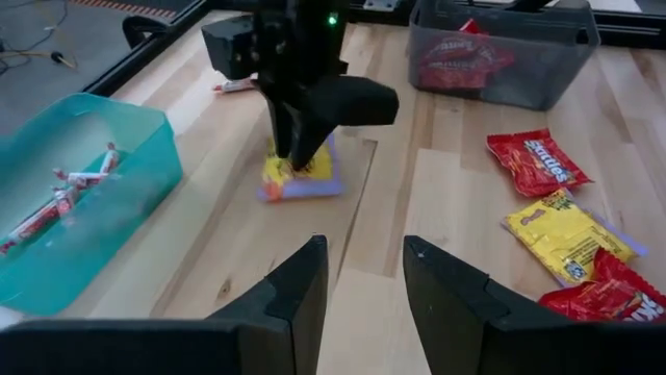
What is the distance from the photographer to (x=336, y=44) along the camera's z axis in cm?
27.6

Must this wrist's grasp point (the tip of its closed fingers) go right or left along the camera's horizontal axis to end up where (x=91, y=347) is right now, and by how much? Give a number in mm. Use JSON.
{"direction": "left", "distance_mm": 36}

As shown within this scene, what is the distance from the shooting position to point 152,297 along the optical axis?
0.263m

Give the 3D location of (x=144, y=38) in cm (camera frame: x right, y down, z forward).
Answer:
(-30.0, -23.8, 52.2)

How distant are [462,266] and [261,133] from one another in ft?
1.094

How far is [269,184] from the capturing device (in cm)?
33.2

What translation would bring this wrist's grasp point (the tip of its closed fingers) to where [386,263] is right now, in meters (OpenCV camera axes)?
(0.031, 0.040, 0.166)

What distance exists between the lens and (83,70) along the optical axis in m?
2.162

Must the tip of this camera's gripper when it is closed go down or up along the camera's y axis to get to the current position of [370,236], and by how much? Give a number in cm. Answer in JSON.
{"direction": "down", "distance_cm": 2.1}

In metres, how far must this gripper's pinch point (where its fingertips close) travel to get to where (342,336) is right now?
0.155

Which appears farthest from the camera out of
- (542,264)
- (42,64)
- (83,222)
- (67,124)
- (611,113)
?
(42,64)

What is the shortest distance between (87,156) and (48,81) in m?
2.400

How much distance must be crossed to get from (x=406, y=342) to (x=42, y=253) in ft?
0.842

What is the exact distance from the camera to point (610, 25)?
491 mm

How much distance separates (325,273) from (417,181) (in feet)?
0.835

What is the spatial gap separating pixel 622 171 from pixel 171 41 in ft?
2.023

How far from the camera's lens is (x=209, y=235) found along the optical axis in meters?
0.298

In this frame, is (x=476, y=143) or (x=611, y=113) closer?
(x=476, y=143)

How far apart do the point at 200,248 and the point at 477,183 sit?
263 mm

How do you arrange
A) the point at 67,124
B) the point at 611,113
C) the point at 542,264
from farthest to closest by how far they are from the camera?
1. the point at 611,113
2. the point at 67,124
3. the point at 542,264

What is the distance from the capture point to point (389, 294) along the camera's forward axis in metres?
0.259

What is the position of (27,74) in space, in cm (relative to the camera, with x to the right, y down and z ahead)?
(-198.5, -74.6, 214.8)

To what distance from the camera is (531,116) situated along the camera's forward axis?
0.389 metres

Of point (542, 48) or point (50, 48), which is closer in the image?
point (542, 48)

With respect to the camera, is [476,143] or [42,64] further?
[42,64]

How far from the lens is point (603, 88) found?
0.421 m

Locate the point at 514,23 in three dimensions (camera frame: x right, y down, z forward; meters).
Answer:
(0.236, -0.220, 0.441)
